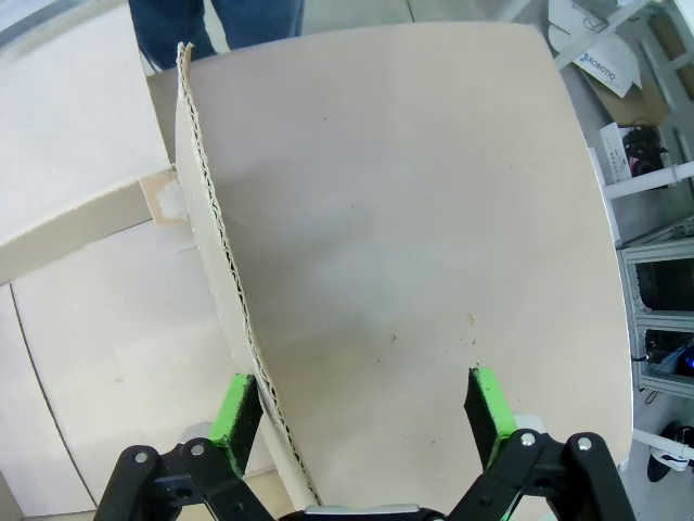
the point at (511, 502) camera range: 3.0in
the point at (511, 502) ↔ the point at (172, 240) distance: 12.5in
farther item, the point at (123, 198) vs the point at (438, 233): the point at (438, 233)
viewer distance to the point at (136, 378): 12.1in
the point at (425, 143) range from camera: 14.2in
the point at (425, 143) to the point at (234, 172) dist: 7.1in
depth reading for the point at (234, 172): 13.0in
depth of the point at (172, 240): 12.5in
